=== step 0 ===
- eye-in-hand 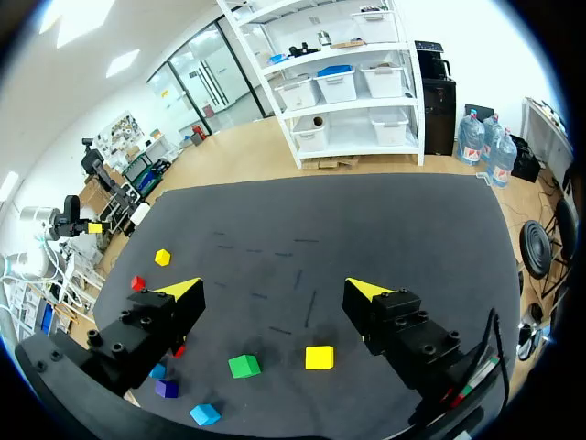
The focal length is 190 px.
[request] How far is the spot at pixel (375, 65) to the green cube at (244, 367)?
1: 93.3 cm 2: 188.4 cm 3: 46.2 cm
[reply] 2
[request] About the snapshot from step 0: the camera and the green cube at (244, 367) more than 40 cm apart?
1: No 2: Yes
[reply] 1
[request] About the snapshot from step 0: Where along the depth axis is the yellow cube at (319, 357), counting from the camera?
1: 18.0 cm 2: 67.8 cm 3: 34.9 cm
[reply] 1
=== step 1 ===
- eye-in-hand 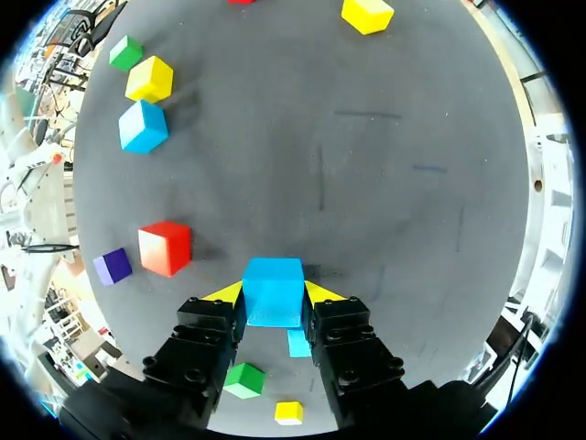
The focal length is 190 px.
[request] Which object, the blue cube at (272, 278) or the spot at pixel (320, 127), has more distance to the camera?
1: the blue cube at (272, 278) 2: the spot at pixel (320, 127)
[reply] 2
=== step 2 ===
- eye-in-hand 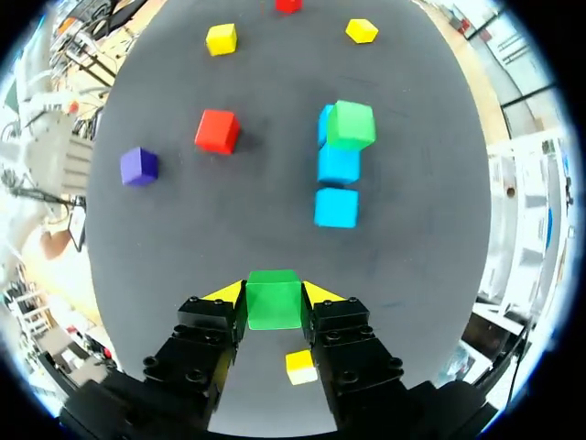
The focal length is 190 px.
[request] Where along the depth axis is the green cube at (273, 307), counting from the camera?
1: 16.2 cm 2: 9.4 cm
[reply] 2
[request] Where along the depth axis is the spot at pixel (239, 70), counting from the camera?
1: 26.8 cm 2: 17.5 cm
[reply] 2
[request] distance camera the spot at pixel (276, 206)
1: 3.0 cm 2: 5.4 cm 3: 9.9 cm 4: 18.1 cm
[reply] 4
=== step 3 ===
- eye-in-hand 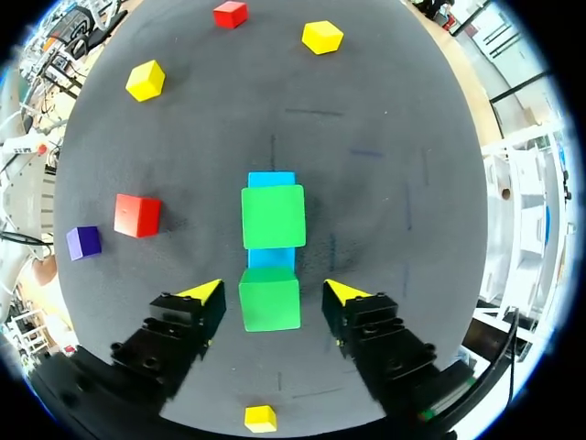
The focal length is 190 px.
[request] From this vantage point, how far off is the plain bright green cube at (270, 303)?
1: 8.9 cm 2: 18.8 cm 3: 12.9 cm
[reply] 1
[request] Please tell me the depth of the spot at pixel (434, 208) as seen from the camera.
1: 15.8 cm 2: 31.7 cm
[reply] 1
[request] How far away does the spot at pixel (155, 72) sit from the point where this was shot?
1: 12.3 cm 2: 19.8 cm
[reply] 1
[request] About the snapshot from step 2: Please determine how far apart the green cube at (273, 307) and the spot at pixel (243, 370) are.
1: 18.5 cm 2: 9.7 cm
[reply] 1
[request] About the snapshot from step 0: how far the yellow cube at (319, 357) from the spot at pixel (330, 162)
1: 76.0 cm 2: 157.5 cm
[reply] 2
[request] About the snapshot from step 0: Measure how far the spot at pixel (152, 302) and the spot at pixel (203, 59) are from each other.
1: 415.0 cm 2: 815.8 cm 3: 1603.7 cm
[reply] 1
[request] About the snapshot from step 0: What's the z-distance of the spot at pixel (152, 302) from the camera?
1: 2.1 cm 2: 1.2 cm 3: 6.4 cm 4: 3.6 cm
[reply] 3
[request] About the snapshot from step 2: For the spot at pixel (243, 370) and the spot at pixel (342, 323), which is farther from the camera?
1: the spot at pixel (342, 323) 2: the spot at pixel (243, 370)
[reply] 2
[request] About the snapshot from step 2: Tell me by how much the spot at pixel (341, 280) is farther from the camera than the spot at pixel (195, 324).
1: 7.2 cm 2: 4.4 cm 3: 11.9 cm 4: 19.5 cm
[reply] 3
